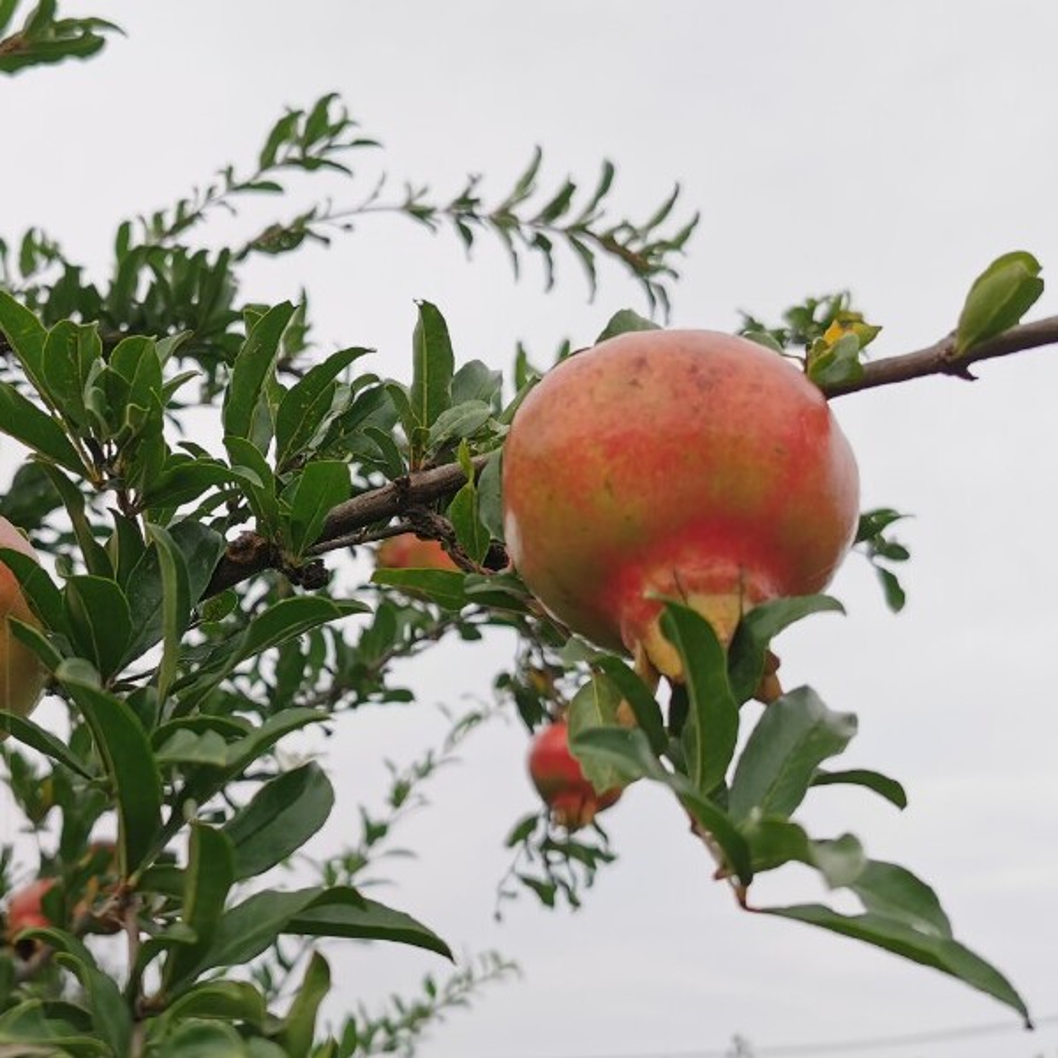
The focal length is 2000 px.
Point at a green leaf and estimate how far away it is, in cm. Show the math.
Position in the image: (910, 947)
Endpoints: (759, 908), (1027, 1007)
Size in pixels = sqrt((1027 - 759)**2 + (1007 - 908)**2) = 286 px
Actual size ~ 6.0 cm
Distance = focal length * actual size / size in pixels = 2000 * 6.0 / 286 = 42.0 cm
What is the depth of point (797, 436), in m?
0.48
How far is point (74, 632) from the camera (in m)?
0.56
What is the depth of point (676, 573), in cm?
46.9
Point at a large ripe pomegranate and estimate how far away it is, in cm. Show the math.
Position in the image: (676, 487)
Endpoints: (506, 515), (852, 455)
Size in pixels = sqrt((852 - 506)**2 + (515 - 455)**2) = 351 px
Actual size ~ 8.5 cm
Distance = focal length * actual size / size in pixels = 2000 * 8.5 / 351 = 48.4 cm
